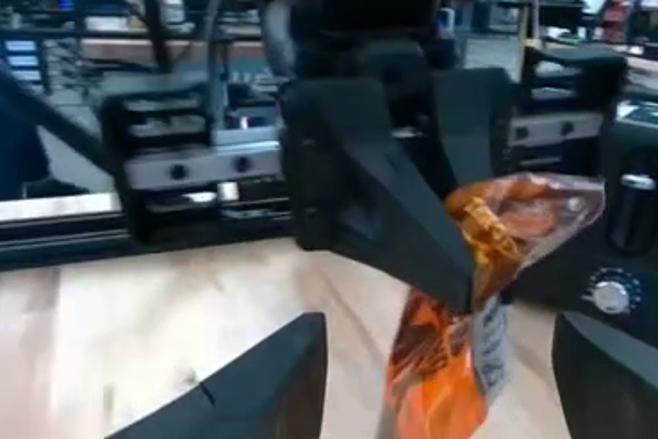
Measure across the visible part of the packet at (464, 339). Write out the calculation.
Physical span ≈ 3.5 cm
Opposite edges: (404, 305), (506, 362)
Span in the image = √((506 - 404)² + (362 - 305)²) = 117 px
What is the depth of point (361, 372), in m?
0.406
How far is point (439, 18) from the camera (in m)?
0.221
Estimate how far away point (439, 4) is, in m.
0.205
